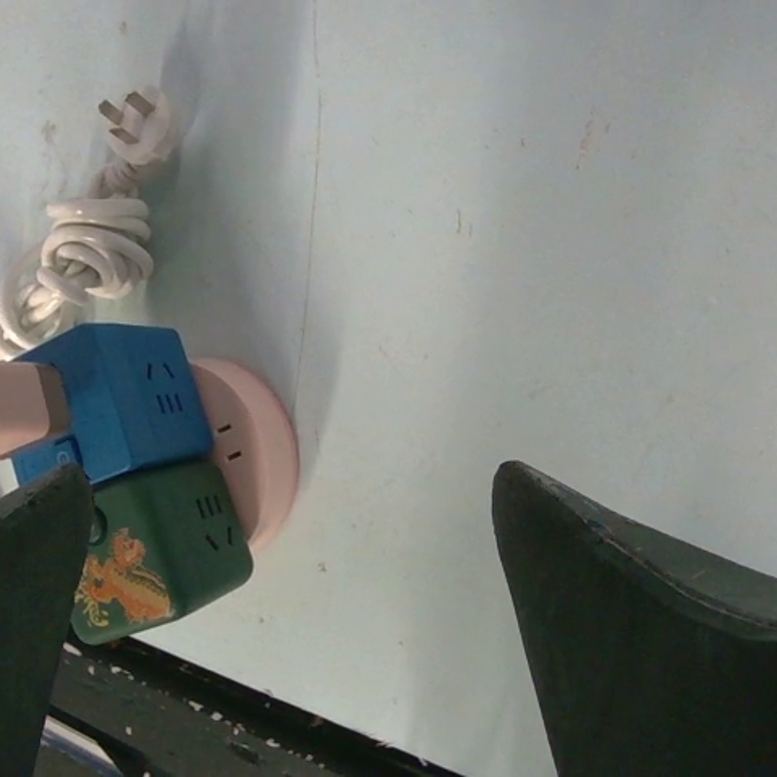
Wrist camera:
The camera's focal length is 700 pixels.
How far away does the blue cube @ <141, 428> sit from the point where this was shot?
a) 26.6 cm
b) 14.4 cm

a

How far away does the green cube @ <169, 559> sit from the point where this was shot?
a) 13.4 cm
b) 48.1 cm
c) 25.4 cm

c

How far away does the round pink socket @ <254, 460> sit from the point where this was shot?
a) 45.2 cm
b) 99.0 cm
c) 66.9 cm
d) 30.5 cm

d

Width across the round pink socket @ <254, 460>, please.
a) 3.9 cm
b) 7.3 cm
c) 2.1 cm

a

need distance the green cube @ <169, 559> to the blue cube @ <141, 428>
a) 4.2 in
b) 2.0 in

b

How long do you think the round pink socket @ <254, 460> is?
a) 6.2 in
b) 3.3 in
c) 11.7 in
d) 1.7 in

b

